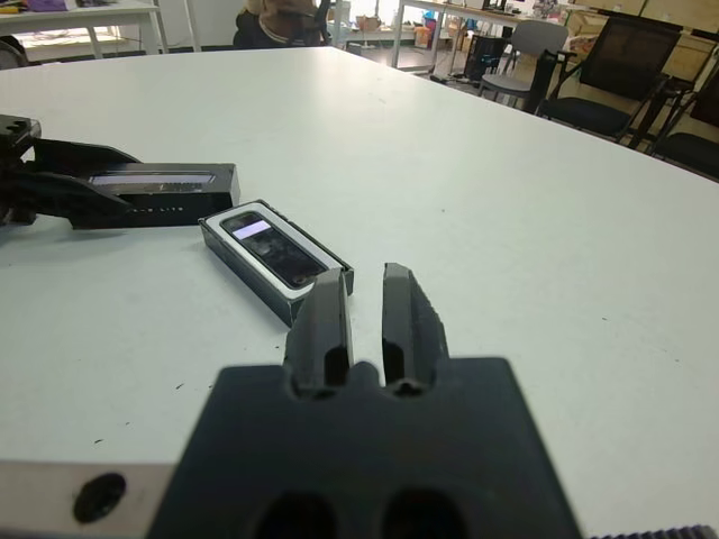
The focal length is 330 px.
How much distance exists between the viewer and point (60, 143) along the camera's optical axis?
0.239m

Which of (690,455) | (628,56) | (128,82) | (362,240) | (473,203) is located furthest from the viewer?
(628,56)

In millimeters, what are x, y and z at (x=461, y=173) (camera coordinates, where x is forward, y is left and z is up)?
(376, -101, 129)

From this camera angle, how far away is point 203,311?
200 mm

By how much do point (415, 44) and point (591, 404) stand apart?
4456 mm

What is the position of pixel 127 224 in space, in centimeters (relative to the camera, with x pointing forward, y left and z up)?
(24.7, 18.2, 4.8)

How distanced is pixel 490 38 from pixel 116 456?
3798 millimetres

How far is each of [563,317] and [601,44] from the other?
102.48 inches

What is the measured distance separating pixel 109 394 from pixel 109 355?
0.025m

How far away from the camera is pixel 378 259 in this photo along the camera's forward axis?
0.252 metres

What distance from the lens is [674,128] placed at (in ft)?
6.087

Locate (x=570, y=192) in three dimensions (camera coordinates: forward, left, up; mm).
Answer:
(366, -219, 105)

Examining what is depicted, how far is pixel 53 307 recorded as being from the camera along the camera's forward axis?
0.626ft

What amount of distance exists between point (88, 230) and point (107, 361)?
0.430 feet

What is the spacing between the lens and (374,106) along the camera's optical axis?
1.729ft

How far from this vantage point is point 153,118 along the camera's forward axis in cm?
41.2

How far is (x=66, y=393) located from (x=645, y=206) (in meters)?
0.510

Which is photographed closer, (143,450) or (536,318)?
(143,450)

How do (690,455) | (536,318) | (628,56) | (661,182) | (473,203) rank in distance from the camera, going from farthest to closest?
(628,56), (661,182), (473,203), (536,318), (690,455)

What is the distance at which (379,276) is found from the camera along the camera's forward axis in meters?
0.239

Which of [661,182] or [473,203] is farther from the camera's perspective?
[661,182]

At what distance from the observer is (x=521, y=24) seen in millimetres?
2138
